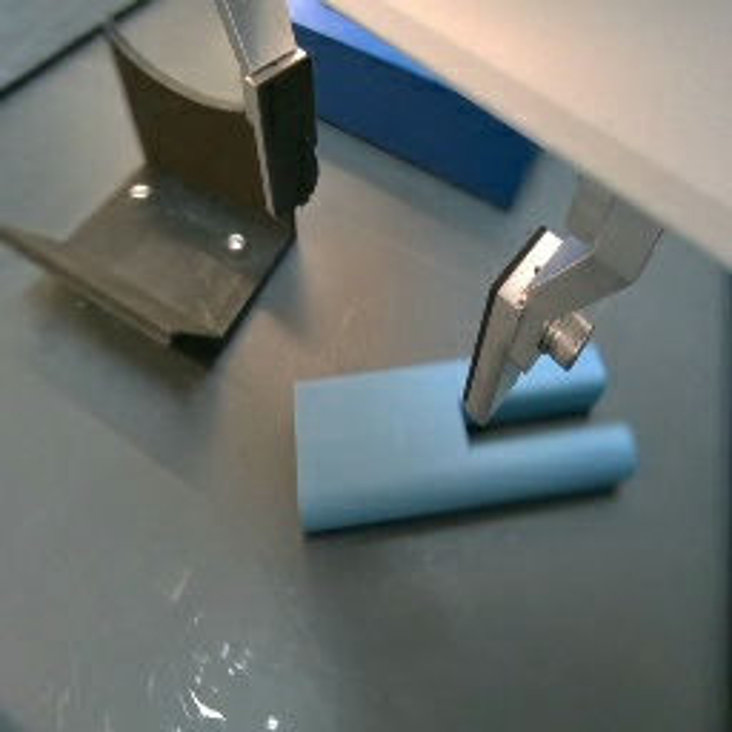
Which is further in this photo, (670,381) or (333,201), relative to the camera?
(333,201)

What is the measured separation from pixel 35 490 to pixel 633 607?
266 mm

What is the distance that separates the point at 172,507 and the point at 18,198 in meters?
0.22

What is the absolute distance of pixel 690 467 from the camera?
21.4 cm

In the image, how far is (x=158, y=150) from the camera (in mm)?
288

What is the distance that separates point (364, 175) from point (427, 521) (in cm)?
19.2

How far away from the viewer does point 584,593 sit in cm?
18.7

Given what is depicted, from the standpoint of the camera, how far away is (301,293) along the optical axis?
262 millimetres

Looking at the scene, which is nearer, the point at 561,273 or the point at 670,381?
the point at 561,273

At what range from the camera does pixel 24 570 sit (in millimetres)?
188

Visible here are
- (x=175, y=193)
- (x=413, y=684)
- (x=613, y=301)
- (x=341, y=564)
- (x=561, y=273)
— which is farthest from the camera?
(x=175, y=193)

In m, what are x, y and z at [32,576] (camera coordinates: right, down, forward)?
(-0.137, 0.067, 0.187)

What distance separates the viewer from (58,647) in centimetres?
17.5

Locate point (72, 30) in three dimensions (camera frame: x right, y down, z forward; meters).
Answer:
(-0.247, -0.219, 0.384)

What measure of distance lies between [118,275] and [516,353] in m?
0.23

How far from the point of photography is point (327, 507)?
0.606 ft

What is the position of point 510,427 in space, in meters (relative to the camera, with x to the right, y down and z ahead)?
(0.076, 0.023, 0.222)

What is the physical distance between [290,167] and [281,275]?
108 millimetres

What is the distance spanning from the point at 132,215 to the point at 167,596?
182 mm

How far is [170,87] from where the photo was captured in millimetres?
254

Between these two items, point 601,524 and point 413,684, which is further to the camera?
point 601,524

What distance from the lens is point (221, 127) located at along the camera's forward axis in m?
0.25

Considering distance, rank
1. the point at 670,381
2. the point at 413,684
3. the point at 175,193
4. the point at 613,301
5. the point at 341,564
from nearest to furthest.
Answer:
the point at 413,684
the point at 341,564
the point at 670,381
the point at 613,301
the point at 175,193
